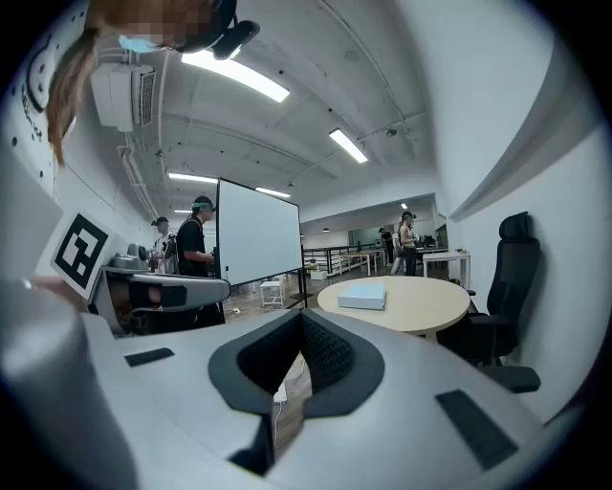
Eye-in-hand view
**Question:** farther from camera: the wheeled whiteboard located at [257, 235] or the folder located at [361, 297]?
**Answer:** The wheeled whiteboard, it's more distant.

**Question:** farther from camera: pixel [375, 150] or pixel [277, 129]?
**Answer:** Pixel [375, 150], it's more distant.

**Question:** farther from camera: pixel [335, 243] or pixel [222, 142]?
**Answer:** Pixel [335, 243], it's more distant.

**Question:** farther from camera: pixel [295, 137] or pixel [171, 213]?
**Answer:** Pixel [171, 213], it's more distant.

**Question:** How far does the camera sit from pixel [408, 251]?
**Answer:** Around 2.27 meters.

